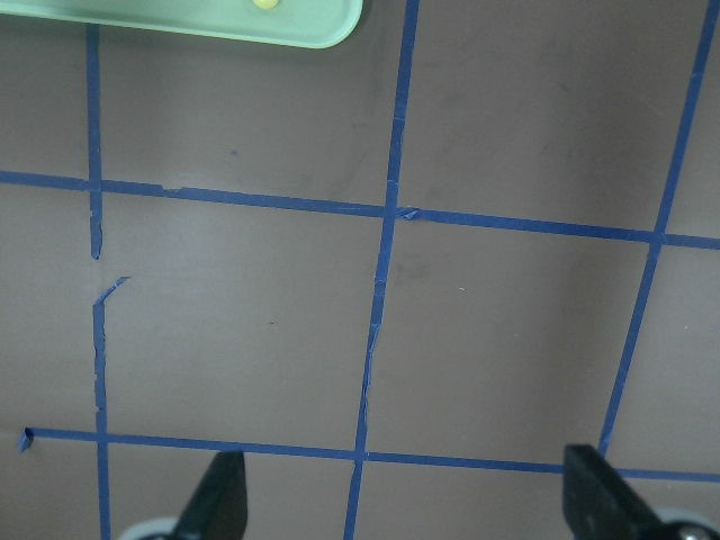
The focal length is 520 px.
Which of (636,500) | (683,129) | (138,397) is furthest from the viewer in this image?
(138,397)

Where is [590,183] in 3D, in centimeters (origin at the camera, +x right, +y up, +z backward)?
(19.3, 7.4, -44.1)

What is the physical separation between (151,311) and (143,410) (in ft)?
0.33

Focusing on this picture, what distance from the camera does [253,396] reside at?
0.48 metres

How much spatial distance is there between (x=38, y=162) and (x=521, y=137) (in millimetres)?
392

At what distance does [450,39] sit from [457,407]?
0.32 meters

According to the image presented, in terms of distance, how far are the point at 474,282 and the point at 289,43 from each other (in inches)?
9.76

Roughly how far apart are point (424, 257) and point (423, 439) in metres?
0.18

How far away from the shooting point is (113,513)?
0.51 meters

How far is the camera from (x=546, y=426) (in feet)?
1.66

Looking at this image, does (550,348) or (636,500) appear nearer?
(636,500)

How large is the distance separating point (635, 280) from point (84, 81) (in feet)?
1.60

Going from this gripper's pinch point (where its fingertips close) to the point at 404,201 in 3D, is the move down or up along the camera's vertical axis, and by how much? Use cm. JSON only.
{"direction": "up", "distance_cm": 11.6}

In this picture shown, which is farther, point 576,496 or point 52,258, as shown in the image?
point 52,258

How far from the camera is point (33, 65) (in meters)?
0.40

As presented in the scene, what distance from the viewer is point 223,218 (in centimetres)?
43.8

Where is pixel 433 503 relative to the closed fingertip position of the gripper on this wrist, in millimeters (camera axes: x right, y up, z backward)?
(60, -175, -364)

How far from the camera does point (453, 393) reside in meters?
0.49

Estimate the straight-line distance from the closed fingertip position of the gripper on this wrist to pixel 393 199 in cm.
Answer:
30.3

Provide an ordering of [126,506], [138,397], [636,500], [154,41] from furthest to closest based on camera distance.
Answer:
[126,506] → [138,397] → [154,41] → [636,500]

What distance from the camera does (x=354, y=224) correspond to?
1.454 ft

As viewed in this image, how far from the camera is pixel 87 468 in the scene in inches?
19.64

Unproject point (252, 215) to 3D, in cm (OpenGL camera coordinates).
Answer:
(-9.1, 4.7, -43.8)

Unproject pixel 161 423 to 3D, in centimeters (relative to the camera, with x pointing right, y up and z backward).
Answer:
(-18.8, -14.2, -48.9)

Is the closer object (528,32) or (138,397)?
(528,32)

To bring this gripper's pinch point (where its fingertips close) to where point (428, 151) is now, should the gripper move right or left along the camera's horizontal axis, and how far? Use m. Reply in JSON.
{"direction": "right", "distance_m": 0.042}

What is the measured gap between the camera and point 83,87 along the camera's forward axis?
405 millimetres
